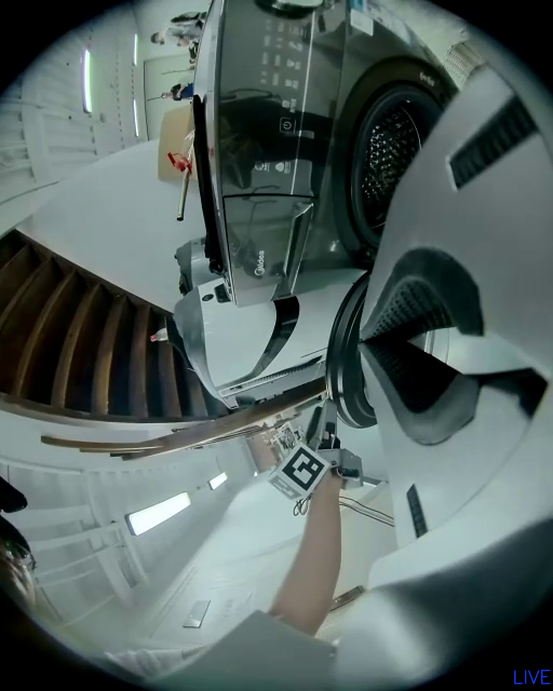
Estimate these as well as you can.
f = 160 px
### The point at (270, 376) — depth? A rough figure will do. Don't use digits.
eighty centimetres

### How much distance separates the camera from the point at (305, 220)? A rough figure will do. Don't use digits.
twenty-one centimetres

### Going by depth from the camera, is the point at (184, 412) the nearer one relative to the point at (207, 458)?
yes

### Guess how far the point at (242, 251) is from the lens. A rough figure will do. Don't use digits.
twenty-two centimetres

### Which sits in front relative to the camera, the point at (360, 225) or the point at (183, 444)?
the point at (360, 225)

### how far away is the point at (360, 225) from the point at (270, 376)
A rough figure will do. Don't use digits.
sixty-nine centimetres

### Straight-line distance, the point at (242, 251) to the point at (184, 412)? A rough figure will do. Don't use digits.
one hundred forty-six centimetres

